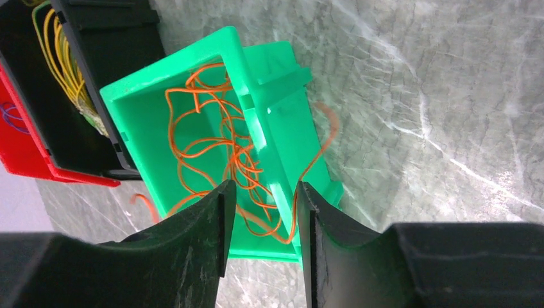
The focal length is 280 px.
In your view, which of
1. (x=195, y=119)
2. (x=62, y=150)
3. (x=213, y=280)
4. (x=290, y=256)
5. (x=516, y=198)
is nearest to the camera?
(x=213, y=280)

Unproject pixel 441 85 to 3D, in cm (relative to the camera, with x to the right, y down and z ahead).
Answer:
(9.8, -4.0, 16.5)

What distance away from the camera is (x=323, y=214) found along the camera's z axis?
0.09m

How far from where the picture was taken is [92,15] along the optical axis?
0.19 m

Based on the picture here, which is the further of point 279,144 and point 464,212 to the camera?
point 464,212

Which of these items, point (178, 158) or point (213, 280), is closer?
point (213, 280)

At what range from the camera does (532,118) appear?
0.15 metres

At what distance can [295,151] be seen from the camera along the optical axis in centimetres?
17.3

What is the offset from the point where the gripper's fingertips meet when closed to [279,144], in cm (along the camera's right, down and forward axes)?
(0.7, -2.3, 0.2)

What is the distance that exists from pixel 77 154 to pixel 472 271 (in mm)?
329

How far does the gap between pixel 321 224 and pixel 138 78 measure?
0.462 ft

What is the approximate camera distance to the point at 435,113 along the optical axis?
0.566 ft

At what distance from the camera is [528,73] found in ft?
0.48

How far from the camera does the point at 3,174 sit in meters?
0.47

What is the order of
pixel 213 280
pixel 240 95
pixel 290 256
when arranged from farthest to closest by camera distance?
pixel 290 256
pixel 240 95
pixel 213 280

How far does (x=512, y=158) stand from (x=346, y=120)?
0.10 meters

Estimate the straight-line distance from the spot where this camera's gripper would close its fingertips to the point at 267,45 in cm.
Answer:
8.3

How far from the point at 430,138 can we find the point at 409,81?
4.0cm

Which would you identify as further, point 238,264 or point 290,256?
point 238,264

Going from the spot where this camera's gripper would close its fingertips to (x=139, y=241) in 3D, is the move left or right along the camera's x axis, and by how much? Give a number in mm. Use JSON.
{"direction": "left", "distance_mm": 30}

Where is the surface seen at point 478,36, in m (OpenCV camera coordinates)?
(0.109, -0.063, 0.149)

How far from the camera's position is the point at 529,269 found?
0.102 feet

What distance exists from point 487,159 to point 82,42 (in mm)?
268

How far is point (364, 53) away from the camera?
0.581ft

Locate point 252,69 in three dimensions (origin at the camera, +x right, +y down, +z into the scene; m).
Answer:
(-0.013, -0.043, 0.143)

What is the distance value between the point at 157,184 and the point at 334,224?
160 millimetres

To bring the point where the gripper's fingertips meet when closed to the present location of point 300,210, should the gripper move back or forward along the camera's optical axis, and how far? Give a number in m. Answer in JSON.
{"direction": "back", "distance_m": 0.026}
